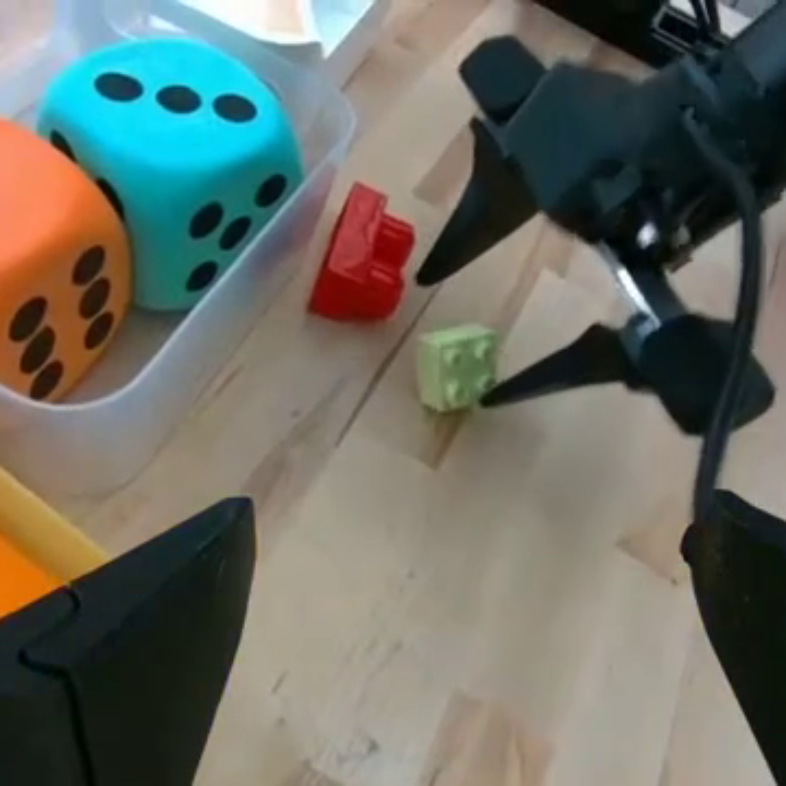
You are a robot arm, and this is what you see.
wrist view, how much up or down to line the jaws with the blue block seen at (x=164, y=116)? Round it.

up: 7 cm

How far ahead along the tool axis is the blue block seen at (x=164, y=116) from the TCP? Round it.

19 cm

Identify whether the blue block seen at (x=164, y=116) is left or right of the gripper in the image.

left

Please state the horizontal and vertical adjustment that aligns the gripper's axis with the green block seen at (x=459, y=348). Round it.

right: 1 cm, down: 3 cm

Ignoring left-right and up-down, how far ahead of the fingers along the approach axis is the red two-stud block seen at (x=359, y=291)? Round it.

23 cm

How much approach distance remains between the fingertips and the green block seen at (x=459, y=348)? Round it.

22 cm

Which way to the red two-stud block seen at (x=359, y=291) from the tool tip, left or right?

left

